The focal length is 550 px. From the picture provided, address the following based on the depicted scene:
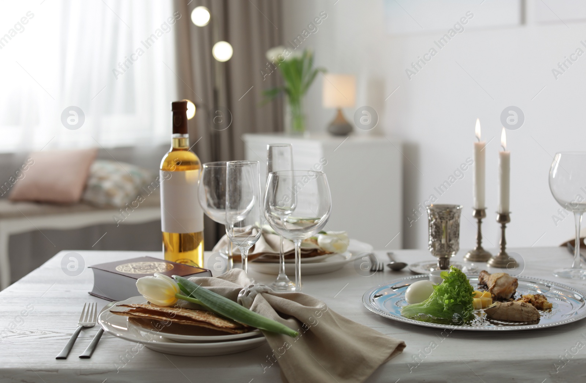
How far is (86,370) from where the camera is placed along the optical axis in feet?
2.34

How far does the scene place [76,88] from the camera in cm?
363

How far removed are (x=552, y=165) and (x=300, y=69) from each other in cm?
253

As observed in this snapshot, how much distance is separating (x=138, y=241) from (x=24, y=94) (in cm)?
117

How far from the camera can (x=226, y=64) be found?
4020 mm

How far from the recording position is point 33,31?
11.3ft

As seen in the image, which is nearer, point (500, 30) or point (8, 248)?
point (500, 30)

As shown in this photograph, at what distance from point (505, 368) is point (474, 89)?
1.95 m

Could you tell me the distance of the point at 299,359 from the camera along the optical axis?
694 mm

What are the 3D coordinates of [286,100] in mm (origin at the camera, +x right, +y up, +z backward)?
(-50, 677, -4113)

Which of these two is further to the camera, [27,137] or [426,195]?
[27,137]

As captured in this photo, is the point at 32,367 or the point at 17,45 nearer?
the point at 32,367

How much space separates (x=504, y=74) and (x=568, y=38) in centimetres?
34

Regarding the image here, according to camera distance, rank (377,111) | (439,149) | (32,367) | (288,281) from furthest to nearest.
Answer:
(377,111) → (439,149) → (288,281) → (32,367)

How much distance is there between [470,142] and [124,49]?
7.92 ft

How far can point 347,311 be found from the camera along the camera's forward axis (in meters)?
0.90

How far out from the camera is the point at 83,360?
0.73 m

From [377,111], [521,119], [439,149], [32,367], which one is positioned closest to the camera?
[32,367]

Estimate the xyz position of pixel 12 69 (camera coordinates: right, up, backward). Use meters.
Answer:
(-1.74, 0.76, -3.42)

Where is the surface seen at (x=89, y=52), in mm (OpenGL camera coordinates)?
(-1342, 916, -3643)

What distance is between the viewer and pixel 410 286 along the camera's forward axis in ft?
3.02

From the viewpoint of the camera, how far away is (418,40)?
2.82 m

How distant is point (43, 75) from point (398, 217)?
2.39 m
